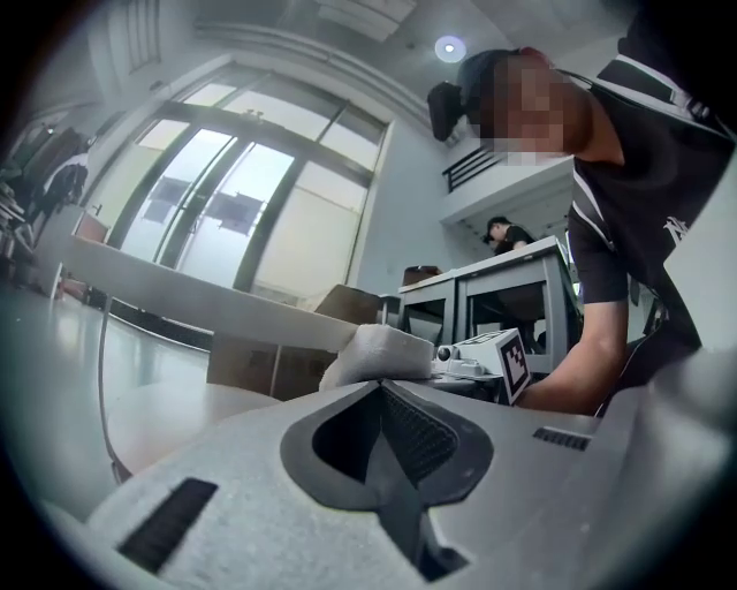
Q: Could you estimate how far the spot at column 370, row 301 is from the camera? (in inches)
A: 37 in
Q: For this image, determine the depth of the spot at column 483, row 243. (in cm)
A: 313 cm
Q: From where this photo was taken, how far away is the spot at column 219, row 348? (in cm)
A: 52 cm
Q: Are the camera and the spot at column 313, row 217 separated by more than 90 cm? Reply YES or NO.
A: YES
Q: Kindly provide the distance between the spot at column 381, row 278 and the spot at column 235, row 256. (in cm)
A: 150 cm
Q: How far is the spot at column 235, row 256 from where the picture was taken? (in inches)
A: 55 in
